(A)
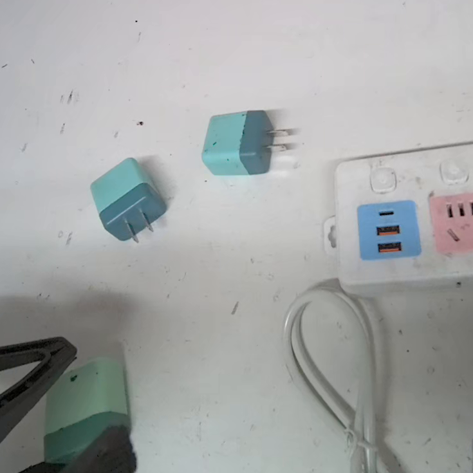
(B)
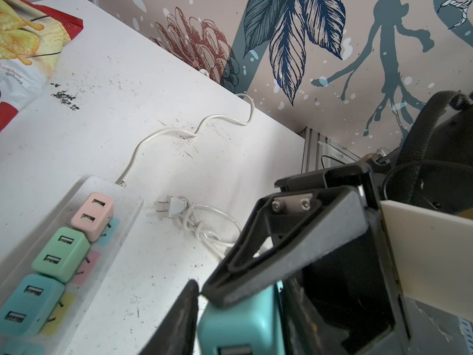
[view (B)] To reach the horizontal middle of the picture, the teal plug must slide right.
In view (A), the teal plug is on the left.
